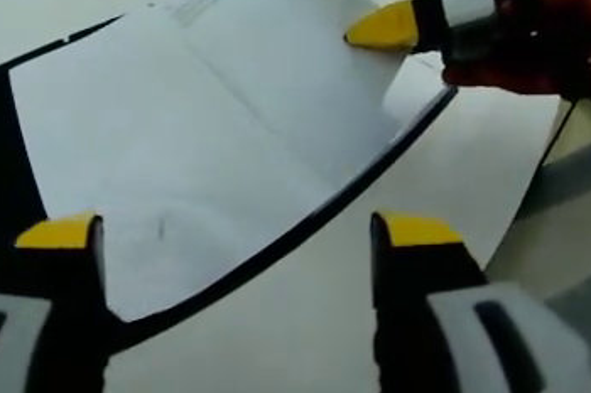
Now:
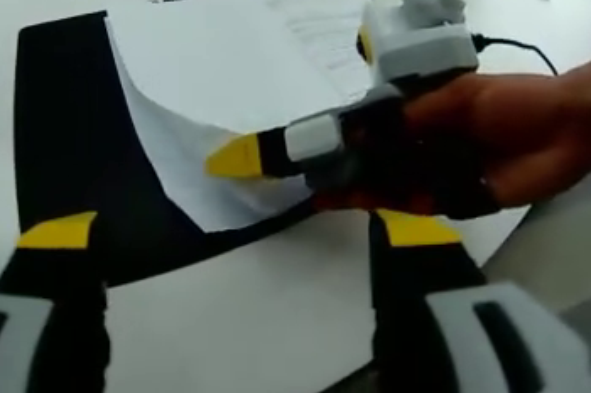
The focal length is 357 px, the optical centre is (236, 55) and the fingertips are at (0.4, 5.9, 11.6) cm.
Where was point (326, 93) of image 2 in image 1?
[244, 117]
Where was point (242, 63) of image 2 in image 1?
[148, 100]
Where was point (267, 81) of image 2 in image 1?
[172, 110]
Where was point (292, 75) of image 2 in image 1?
[202, 97]
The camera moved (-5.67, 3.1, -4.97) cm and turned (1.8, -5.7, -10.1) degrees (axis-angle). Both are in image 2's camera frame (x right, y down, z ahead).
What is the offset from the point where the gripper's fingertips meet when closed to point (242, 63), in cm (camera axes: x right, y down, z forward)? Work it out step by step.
Same point in image 1: (148, 100)
Lens distortion: small
With the camera's turn undone = (148, 100) rotated by (-1.8, 5.7, 10.1) degrees = (177, 98)
Disparity in x = 177 - 242 = -65 px
Pixels from centre = 177 - 236 = -59 px
Depth = (focal length * move right - pixels from centre * move ahead) / disparity = (357 * (-5.67) - (-59) * (-4.97)) / (-65) = (-2024.19 - 293.23) / (-65) = -2317.42 / (-65) = 35.7 cm
Right of the camera = (x - centre x) * depth / focal length = (242 - 236) * 35.7 / 357 = 0.6 cm
Down from the camera = (y - centre y) * depth / focal length = (63 - 55) * 35.7 / 357 = 0.8 cm
From the fingertips = (right, down, depth) - fingertips = (0.6, 0.8, 35.7) - (0.4, 5.9, 11.6) = (0.2, -5.1, 24.1) cm
If I closed now, would that point be between the fingertips? no
